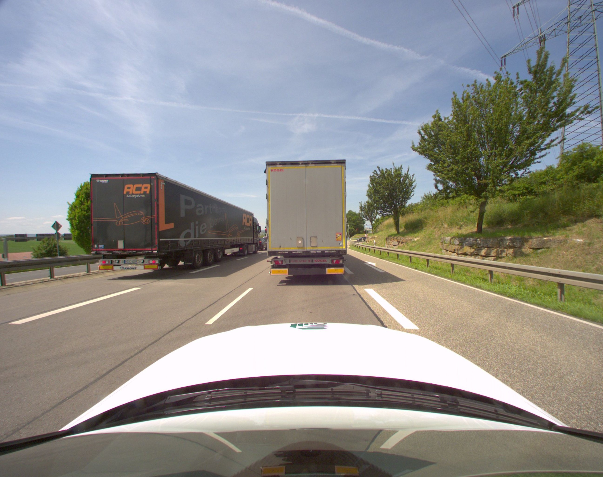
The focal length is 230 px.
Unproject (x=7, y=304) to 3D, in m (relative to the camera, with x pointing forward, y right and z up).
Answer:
(5.50, -7.27, -1.62)

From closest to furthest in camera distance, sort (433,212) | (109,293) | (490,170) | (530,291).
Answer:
(530,291) → (109,293) → (490,170) → (433,212)

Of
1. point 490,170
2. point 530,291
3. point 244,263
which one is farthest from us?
point 244,263

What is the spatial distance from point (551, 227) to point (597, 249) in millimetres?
2670

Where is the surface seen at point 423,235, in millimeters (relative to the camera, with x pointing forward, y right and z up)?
(19528, 10208, 160)

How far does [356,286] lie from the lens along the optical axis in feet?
23.0

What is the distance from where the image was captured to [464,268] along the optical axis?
33.4 ft

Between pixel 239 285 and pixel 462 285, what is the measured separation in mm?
7082

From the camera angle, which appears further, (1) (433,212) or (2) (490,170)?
(1) (433,212)

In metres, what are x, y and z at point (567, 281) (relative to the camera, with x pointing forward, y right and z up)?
(4.98, 5.79, -0.95)

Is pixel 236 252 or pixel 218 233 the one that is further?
pixel 236 252

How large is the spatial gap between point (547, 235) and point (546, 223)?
175 cm

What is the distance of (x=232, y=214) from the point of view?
1613cm

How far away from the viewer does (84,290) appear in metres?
6.93

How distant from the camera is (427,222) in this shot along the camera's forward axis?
21.1 m

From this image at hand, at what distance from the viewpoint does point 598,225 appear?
7.94m

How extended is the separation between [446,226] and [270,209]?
1613 centimetres

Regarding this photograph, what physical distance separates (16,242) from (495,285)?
8493cm

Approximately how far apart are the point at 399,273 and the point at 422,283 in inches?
78.3

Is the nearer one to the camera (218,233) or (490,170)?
(490,170)

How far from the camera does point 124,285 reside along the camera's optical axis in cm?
767

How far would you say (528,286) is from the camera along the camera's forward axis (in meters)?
6.81

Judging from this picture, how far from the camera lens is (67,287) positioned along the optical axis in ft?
24.3
